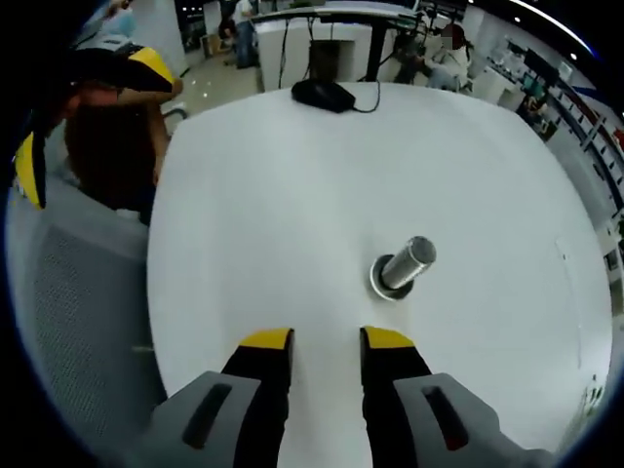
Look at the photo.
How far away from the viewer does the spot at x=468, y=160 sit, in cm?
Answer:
Estimated at 24.1 centimeters.
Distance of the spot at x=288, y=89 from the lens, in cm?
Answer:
The depth is 31.6 centimeters.
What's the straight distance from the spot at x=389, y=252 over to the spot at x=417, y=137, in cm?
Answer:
Straight line: 19.5 centimeters.
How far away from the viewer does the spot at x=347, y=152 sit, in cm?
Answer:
Roughly 23.1 centimeters from the viewpoint.
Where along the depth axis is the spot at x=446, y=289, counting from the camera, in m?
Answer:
Somewhere near 0.159 meters.
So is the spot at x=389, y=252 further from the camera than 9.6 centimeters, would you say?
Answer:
Yes.
